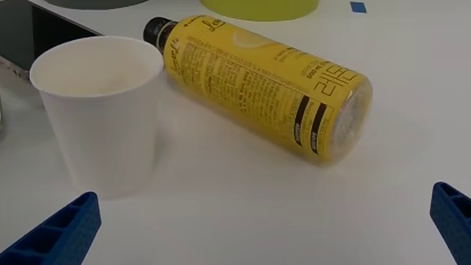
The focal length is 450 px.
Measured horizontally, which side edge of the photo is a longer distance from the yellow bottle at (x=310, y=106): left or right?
left

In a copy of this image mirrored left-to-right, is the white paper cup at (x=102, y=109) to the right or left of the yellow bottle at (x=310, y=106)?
right

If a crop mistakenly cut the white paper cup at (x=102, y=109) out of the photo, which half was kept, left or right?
right

